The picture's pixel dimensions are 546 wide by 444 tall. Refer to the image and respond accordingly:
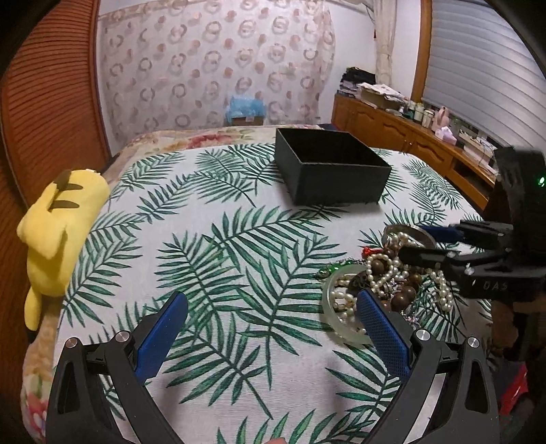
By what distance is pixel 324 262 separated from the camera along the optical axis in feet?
0.627

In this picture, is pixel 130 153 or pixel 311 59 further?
pixel 311 59

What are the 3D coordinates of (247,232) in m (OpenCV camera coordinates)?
(-0.025, 0.000, 0.214)

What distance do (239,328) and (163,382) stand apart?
72 mm

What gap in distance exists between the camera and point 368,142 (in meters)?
1.635

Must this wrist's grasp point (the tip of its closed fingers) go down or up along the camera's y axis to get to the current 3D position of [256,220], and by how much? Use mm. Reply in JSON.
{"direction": "up", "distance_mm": 48}

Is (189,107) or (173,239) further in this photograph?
(189,107)

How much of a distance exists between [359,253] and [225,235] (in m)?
0.137

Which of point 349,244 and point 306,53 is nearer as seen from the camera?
point 349,244

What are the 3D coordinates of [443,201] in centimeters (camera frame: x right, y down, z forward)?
(32.1, -5.8, 29.7)

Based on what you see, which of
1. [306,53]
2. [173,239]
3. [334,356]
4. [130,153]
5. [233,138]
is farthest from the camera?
[306,53]

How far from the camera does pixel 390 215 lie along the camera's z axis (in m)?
0.250

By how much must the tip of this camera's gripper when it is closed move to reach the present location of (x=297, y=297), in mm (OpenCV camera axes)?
(20, 18, 34)

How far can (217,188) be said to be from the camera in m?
0.267

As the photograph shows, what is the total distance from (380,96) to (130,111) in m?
2.296

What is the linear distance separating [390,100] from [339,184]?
1.707m

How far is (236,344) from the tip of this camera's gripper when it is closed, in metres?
0.052

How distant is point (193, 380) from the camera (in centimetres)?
10.9

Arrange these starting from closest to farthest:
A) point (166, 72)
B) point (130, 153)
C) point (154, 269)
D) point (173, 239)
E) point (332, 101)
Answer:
point (154, 269)
point (173, 239)
point (130, 153)
point (166, 72)
point (332, 101)

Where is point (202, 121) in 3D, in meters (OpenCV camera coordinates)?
(-0.691, -1.099, 1.787)

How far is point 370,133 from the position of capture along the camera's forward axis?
1.579 metres

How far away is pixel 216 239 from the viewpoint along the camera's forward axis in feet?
0.667

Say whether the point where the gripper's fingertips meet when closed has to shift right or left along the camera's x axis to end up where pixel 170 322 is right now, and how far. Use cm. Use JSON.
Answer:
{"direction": "left", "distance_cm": 4.9}

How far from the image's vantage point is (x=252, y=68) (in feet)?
5.097

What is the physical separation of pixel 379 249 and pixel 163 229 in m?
0.234

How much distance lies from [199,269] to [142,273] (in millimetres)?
58

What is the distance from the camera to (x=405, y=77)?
4.284ft
